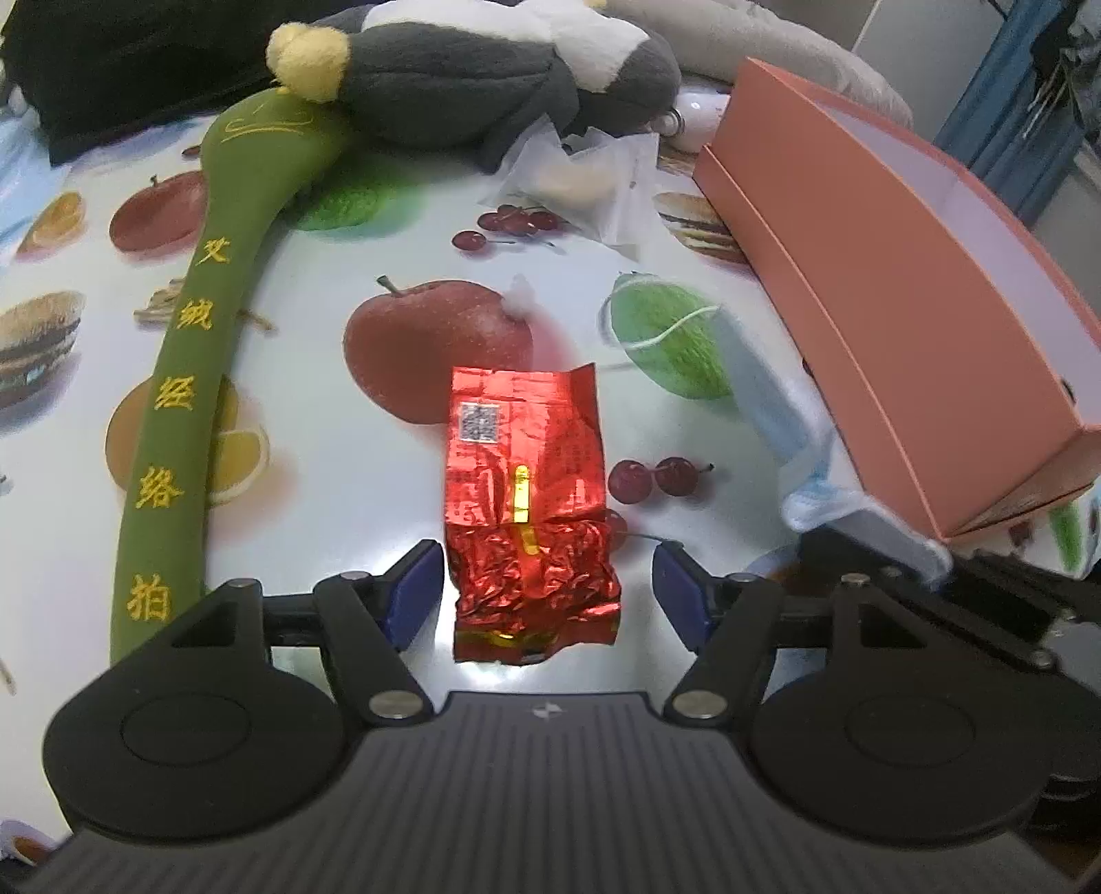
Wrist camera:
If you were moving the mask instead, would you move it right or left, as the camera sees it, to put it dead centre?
left
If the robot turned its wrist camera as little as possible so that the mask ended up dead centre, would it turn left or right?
right
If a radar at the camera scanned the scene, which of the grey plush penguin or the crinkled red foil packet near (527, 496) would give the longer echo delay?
the grey plush penguin
